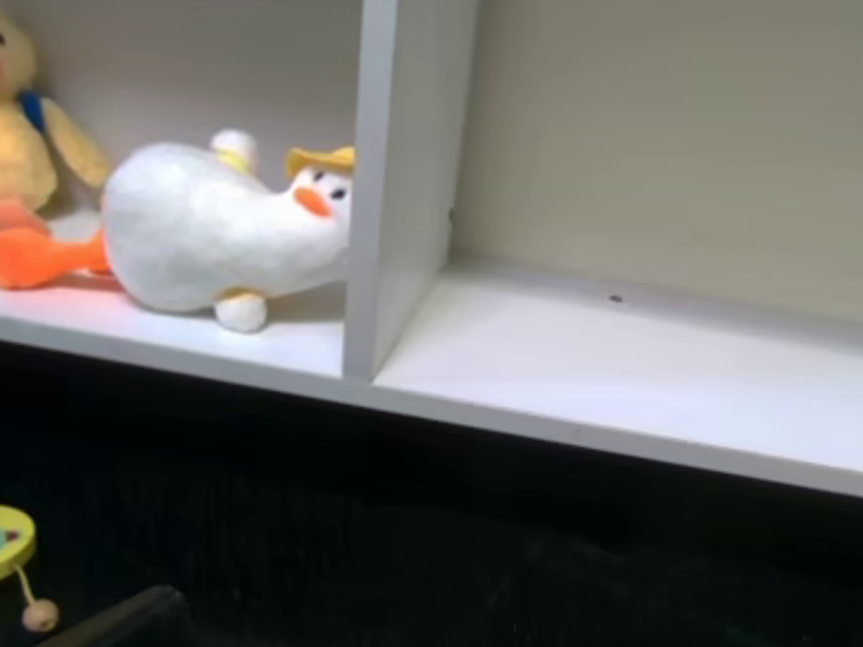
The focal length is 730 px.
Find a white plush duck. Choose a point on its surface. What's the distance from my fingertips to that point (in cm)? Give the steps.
Where the fingertips would meet: at (543, 610), depth: about 9.9 cm
White plush duck: at (205, 243), depth: about 31.4 cm
Forward = object depth - fingertip depth = 31.4 - 9.9 = 21.5 cm
Right of the fingertips: about -14.5 cm
Down from the fingertips: about -9.3 cm
Total distance = sqrt(forward^2 + right^2 + down^2) = sqrt(21.5^2 + (-14.5)^2 + (-9.3)^2) = 27.5 cm
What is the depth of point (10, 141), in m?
0.39
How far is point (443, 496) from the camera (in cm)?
39.5
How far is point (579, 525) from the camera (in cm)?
38.9
